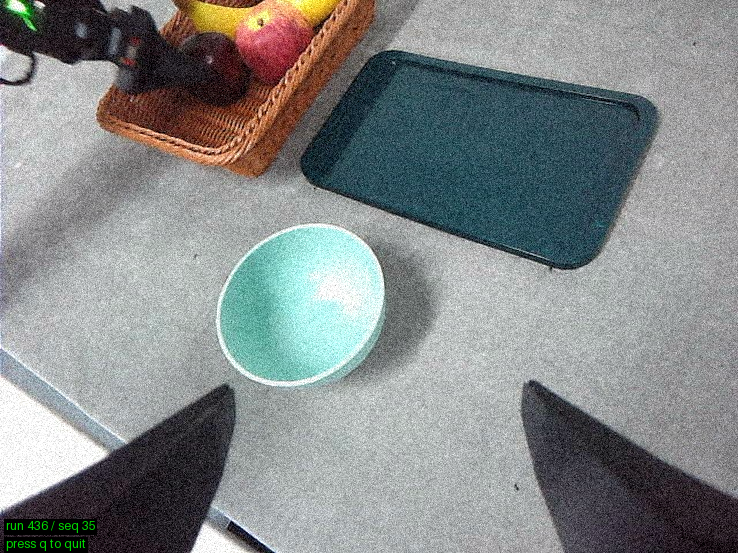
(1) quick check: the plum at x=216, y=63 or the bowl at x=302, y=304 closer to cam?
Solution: The bowl
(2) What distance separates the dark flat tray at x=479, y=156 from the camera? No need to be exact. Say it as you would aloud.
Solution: Forty-three centimetres
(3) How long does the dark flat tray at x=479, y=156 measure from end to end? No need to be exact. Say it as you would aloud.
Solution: Twenty-seven centimetres
